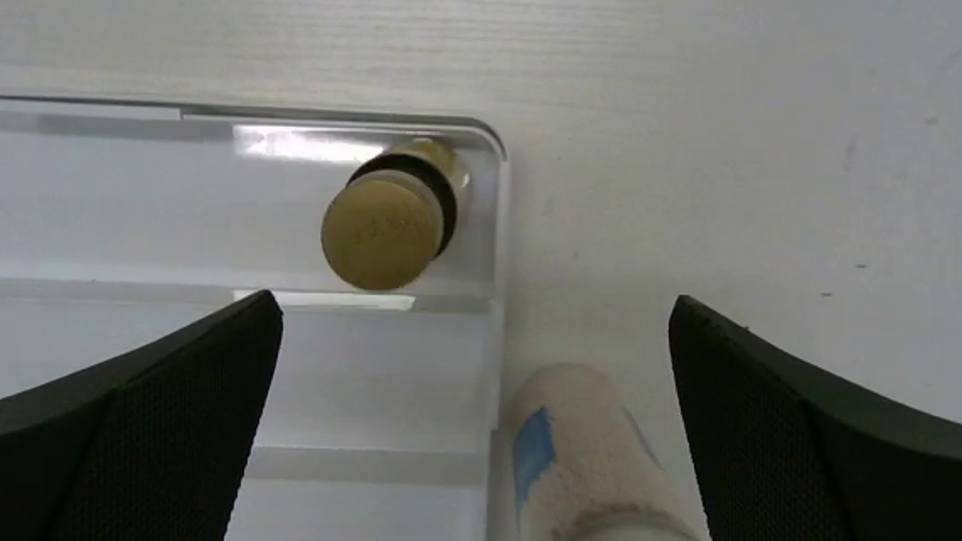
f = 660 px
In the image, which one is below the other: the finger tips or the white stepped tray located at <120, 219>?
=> the finger tips
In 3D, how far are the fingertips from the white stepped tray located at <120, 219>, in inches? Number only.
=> 9.1
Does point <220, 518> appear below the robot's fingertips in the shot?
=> yes
